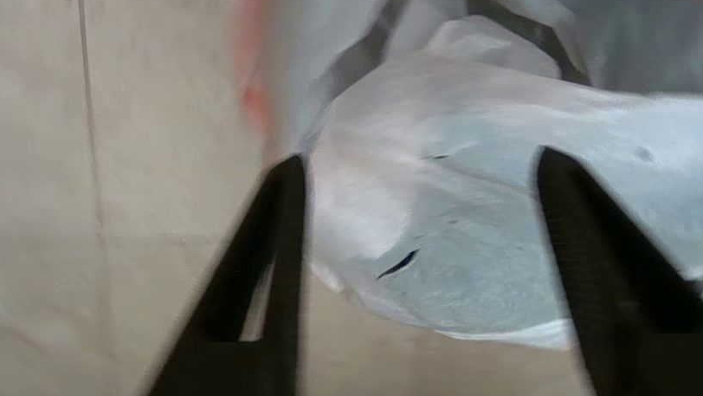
Comparing pixel <14, 198> with pixel <40, 390>, the nearer to the camera is pixel <14, 198>.
Pixel <14, 198> and pixel <395, 296> are 367 mm apart.
The 3D distance between pixel <144, 356> and pixel <365, 392> comes to 230 mm.
The range from the camera to pixel <365, 392> is 605 mm.
Looking at pixel <395, 296> and pixel <144, 356>, what sits nearer the lens is pixel <395, 296>.
The range from the camera to pixel <126, 375> is 525 mm.
Going straight from pixel <158, 62> to pixel <126, 375> covers 289 mm.
The distance between the lens and pixel <158, 62> is 423 mm.
